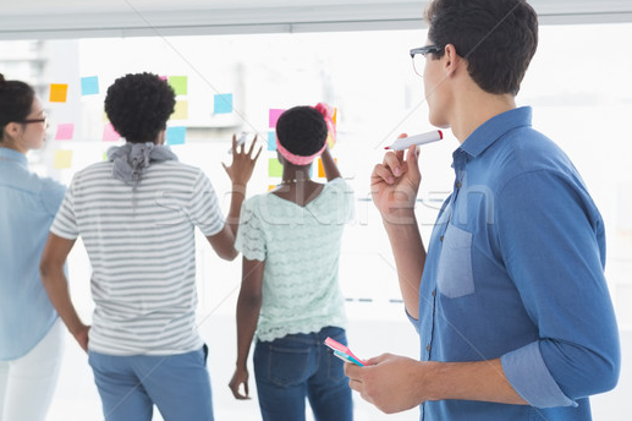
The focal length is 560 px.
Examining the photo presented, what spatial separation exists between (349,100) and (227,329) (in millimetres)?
1124

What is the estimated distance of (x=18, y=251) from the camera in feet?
6.02

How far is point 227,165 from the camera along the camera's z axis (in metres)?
2.14

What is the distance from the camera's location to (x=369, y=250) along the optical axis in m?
2.29

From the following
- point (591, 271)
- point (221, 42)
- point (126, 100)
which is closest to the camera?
point (591, 271)

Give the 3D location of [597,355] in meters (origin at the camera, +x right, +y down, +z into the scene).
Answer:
(0.33, 0.17, 0.65)

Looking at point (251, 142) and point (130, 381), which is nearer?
point (130, 381)

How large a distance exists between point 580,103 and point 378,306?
138 cm

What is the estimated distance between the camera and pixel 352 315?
7.87 ft

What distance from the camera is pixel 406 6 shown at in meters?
1.85

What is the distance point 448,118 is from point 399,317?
1.55 m

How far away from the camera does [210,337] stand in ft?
8.17

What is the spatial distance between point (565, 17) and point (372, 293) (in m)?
1.26

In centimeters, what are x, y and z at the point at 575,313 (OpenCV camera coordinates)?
(30, 12, 65)

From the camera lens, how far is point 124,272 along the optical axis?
1.56 metres

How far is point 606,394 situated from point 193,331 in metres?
1.72

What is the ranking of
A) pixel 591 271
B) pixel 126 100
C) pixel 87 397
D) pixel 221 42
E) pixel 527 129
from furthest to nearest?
pixel 87 397 > pixel 221 42 > pixel 126 100 > pixel 527 129 > pixel 591 271

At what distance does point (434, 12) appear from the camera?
2.93 feet

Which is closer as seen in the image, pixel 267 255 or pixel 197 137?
pixel 267 255

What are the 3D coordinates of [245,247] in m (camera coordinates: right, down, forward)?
(-0.21, 0.11, 1.67)

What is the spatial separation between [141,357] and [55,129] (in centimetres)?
127

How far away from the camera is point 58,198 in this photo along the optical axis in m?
1.84

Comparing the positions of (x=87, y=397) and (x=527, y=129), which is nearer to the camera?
(x=527, y=129)
